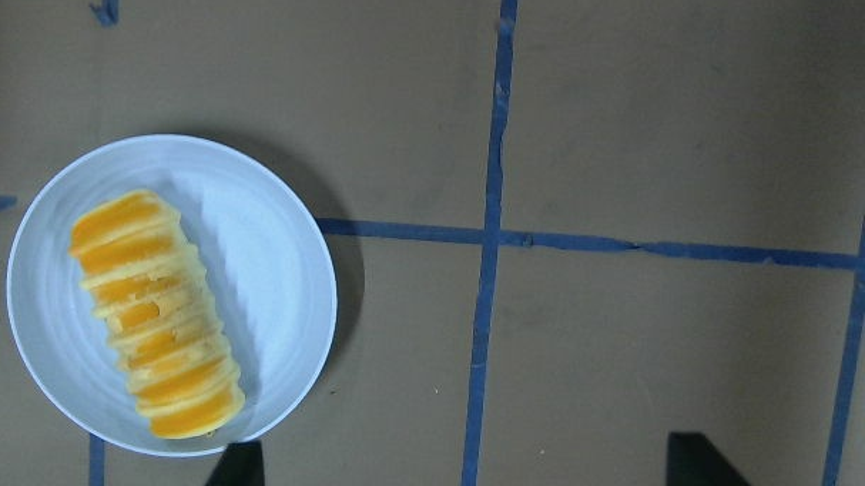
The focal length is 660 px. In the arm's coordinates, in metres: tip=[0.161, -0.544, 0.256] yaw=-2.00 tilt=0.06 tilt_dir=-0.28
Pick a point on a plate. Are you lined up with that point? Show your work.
Plate: pixel (264, 254)
Where the gripper would land: (436, 283)
Gap right in the image ≈ -0.108 m
Gap up in the image ≈ 0.021 m
Image right, in the arm's axes = (cos(yaw), sin(yaw)) = (cos(-2.00), sin(-2.00)) = (-0.416, -0.909)
Image up, in the arm's axes = (-sin(yaw), cos(yaw)) = (0.909, -0.416)
Move = gap right × image right + gap up × image up = -0.108 × (-0.416, -0.909) + 0.021 × (0.909, -0.416) = (0.064, 0.089) m
Target = tip + move = (0.161, -0.544) + (0.064, 0.089) = (0.225, -0.455) m
Distance to move = √(0.064² + 0.089²) = 0.110 m
Lined up (within 0.02 m)? 0.110 ≥ 0.02, so no
